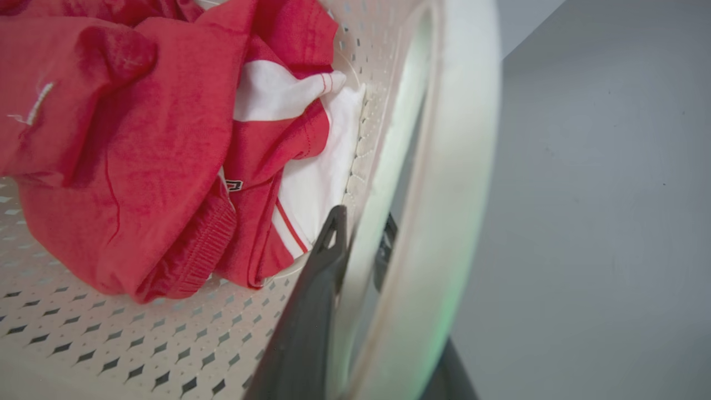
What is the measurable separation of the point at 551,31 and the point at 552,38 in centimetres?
1.3

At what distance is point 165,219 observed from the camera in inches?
7.95

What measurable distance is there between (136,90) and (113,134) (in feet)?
0.123

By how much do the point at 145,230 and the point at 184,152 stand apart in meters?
0.064

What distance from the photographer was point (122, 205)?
203 mm

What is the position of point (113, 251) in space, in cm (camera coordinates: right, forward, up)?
(-17.6, 19.5, -3.8)

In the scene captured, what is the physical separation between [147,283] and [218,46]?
18.1 cm

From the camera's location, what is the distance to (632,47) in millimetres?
495

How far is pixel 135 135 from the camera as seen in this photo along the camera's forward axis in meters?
0.205

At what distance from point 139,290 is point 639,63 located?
83.2 cm

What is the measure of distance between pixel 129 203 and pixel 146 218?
0.060ft

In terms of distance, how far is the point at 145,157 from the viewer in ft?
0.677

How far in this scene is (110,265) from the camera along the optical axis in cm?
19.2

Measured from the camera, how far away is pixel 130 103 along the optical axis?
0.201 meters

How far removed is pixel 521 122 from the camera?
476 mm

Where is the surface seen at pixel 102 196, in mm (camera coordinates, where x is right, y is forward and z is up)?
(-186, 197, 2)

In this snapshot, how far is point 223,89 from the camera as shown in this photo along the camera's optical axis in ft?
0.657

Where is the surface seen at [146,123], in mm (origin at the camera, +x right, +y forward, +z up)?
(-159, 207, 58)
